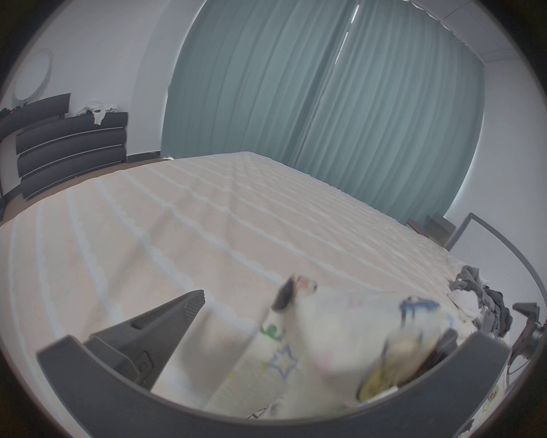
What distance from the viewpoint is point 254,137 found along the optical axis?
1212mm

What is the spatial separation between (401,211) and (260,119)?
155.4cm

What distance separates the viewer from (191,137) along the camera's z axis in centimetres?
137.2

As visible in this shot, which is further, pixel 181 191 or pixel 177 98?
pixel 177 98

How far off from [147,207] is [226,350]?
25.0cm

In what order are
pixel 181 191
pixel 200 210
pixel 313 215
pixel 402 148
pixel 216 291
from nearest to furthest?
pixel 216 291, pixel 200 210, pixel 181 191, pixel 313 215, pixel 402 148

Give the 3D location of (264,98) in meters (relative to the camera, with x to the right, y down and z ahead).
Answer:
(-0.071, -1.020, 1.041)

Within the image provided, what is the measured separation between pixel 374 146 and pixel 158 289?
4.754 feet

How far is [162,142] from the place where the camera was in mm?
1462

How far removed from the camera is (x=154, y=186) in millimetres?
272

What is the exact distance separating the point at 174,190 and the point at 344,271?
0.385 m

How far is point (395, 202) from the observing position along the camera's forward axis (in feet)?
3.658

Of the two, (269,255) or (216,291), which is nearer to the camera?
(216,291)

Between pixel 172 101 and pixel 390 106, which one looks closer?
pixel 390 106

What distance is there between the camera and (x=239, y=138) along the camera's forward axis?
4.108 feet

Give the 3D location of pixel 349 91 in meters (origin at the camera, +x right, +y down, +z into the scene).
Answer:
(0.604, -1.005, 0.849)

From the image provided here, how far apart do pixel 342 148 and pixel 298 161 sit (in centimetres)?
38.9

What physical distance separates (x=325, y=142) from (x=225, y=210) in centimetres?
113.6

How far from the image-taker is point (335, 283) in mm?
213

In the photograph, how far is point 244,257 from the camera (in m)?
0.204

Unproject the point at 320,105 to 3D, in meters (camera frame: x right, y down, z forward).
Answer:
(0.381, -0.899, 0.963)

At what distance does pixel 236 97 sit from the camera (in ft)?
3.568

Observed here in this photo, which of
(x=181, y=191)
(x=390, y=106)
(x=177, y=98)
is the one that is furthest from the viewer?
(x=177, y=98)
